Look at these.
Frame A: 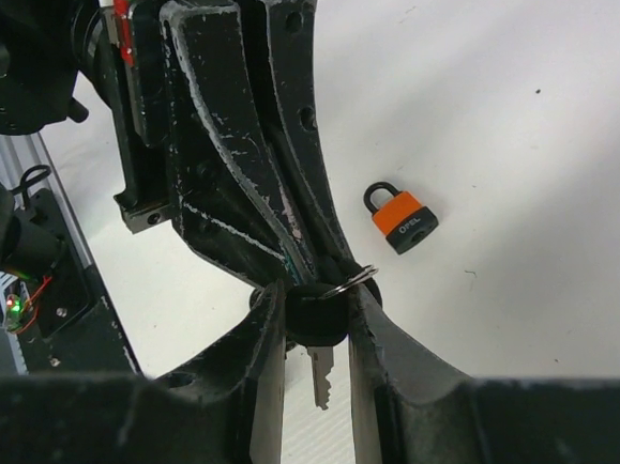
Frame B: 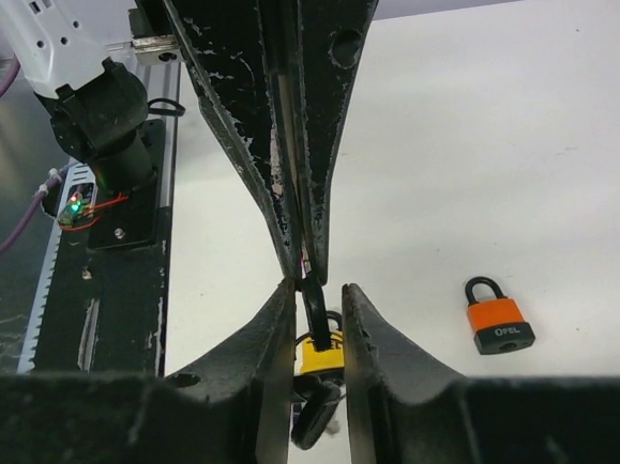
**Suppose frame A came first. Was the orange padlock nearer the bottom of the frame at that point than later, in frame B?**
no

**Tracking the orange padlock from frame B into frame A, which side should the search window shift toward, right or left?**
left

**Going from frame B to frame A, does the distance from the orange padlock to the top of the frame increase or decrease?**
decrease

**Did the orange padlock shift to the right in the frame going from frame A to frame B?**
yes

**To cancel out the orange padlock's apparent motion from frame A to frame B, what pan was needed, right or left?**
right

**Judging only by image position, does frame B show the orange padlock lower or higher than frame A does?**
lower

